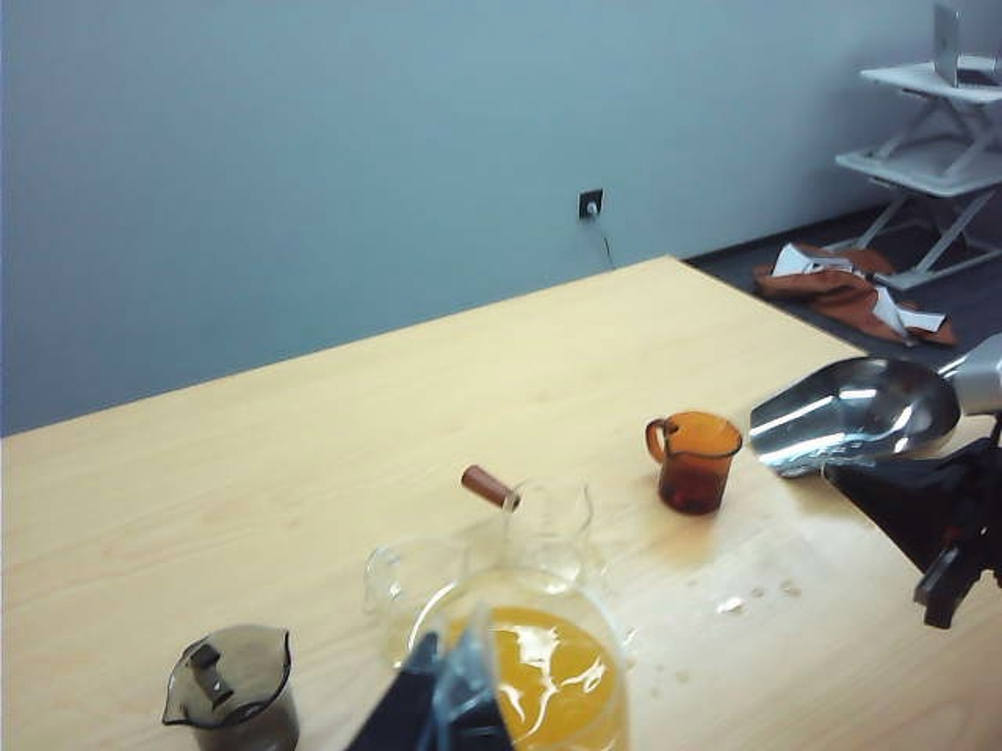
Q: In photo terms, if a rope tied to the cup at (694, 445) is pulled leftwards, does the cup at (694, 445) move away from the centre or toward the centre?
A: toward the centre
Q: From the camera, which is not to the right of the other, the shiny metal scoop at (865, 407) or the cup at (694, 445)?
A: the cup
